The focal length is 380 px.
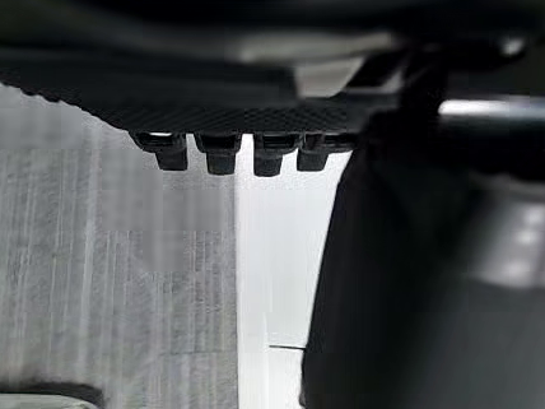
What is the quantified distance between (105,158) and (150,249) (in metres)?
0.169

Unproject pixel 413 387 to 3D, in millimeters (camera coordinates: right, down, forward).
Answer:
(18, 24, 50)

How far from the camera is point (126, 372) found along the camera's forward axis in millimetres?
564

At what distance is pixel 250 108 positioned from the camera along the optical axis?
0.213ft

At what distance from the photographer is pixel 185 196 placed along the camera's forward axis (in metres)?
0.693

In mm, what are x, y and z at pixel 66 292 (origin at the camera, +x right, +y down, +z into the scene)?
(-307, 131, 542)

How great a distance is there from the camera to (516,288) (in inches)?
1.83

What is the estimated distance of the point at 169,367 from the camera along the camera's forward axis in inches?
23.83

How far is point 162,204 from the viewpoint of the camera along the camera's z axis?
664 mm

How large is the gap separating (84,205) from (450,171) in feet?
2.054

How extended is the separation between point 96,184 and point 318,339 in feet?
2.029

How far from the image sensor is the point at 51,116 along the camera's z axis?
58.9cm

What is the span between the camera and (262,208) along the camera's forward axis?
66.9 centimetres

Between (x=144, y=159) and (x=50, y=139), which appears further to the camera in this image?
(x=144, y=159)

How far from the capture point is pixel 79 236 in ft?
1.872

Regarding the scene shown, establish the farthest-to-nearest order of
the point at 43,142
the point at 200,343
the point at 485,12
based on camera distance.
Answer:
the point at 200,343 > the point at 43,142 > the point at 485,12

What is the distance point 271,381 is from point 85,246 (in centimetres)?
36.7

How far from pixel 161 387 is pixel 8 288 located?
0.276m

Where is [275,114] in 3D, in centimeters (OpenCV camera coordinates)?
(0.1, -1.5, 6.7)

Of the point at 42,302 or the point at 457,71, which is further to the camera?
the point at 42,302

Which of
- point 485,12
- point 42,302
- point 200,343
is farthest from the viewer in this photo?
point 200,343

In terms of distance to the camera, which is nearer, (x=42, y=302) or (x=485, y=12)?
(x=485, y=12)

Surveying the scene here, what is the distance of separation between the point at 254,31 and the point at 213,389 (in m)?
0.691
